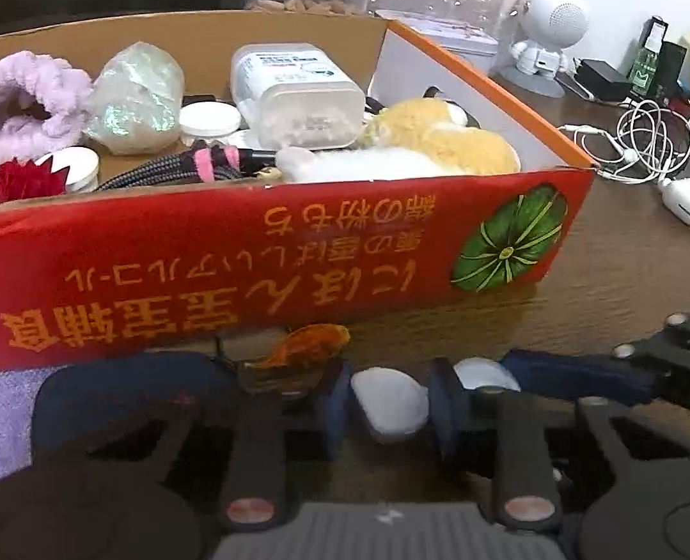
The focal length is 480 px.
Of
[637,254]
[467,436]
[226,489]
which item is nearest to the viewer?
[226,489]

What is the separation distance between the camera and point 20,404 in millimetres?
135

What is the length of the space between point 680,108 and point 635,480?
0.680 meters

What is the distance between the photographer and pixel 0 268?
0.112 metres

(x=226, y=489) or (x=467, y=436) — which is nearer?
(x=226, y=489)

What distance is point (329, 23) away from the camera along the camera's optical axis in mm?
311

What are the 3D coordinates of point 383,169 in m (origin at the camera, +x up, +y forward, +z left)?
(0.042, 0.177, -0.014)

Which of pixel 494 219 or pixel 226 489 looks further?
pixel 494 219

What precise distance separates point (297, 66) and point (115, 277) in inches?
7.10

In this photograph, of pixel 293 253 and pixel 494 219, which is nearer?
pixel 293 253

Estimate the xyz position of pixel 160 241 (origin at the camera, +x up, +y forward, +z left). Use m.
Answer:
(0.010, 0.129, 0.053)

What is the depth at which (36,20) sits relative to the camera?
10.84 inches

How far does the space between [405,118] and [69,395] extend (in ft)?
0.644

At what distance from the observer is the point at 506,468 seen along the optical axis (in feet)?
0.228

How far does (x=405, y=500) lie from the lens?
5.58 inches

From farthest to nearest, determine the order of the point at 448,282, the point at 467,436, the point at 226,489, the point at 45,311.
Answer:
the point at 448,282
the point at 45,311
the point at 467,436
the point at 226,489

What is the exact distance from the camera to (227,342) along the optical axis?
0.171 meters

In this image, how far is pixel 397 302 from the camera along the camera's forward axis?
0.192 m

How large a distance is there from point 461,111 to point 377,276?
126 mm

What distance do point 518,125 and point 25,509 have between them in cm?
24.2

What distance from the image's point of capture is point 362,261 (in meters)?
0.165

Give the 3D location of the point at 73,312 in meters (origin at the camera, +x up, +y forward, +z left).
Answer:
(-0.011, 0.135, 0.087)

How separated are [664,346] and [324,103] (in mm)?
205
